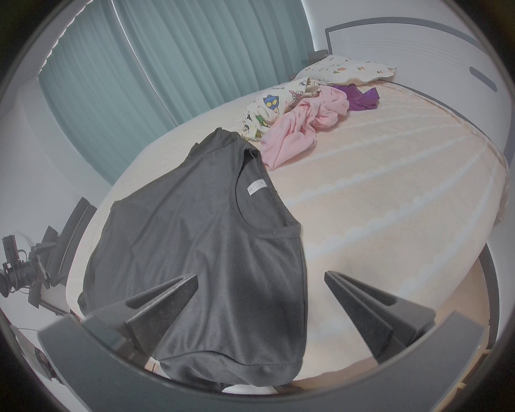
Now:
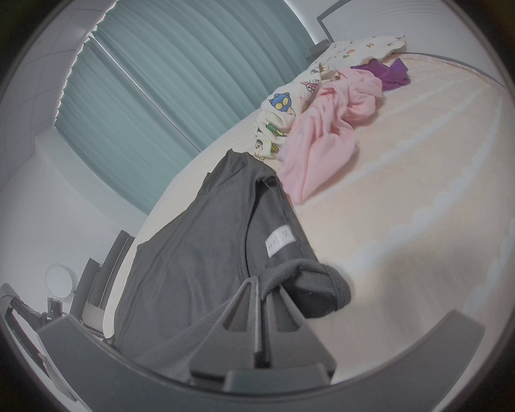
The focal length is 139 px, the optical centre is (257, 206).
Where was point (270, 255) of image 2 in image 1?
[251, 194]
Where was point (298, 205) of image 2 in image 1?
[271, 170]
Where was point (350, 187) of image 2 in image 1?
[303, 164]
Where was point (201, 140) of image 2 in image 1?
[180, 115]
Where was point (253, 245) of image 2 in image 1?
[239, 190]
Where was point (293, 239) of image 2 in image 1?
[266, 185]
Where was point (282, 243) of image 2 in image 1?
[259, 187]
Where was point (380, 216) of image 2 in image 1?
[317, 179]
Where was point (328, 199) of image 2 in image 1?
[289, 169]
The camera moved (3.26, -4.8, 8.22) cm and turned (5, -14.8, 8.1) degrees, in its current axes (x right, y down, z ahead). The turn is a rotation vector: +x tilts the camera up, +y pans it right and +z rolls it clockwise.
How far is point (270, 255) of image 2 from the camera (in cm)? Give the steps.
Match in image 1: (251, 194)
Lens distortion: small
Without the rotation = (251, 194) rotated by (-5, 14.8, -8.1) degrees = (286, 204)
Disparity in y = 204 − 255 = -51 px
Pixels from centre = 204 − 206 = -2 px
Depth = (focal length × move down − pixels from centre × move ahead) / disparity = (139 × (-4.8) − (-2) × 8.22) / (-51) = (-667.2 − (-16.44)) / (-51) = -650.76 / (-51) = 12.8 cm
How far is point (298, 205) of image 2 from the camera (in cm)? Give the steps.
Match in image 1: (271, 170)
Lens distortion: small
Without the rotation = (271, 170) rotated by (-5, 14.8, -8.1) degrees = (304, 177)
Disparity in y = 177 − 205 = -28 px
Pixels from centre = 177 − 206 = -29 px
Depth = (focal length × move down − pixels from centre × move ahead) / disparity = (139 × (-4.8) − (-29) × 8.22) / (-28) = (-667.2 − (-238.38)) / (-28) = -428.82 / (-28) = 15.3 cm
